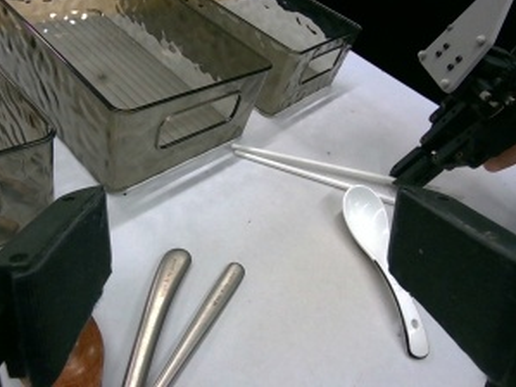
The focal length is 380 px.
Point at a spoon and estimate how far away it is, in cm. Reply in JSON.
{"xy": [364, 209], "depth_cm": 31.3}
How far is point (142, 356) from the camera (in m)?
0.198
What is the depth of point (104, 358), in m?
0.197
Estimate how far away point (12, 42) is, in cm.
28.6
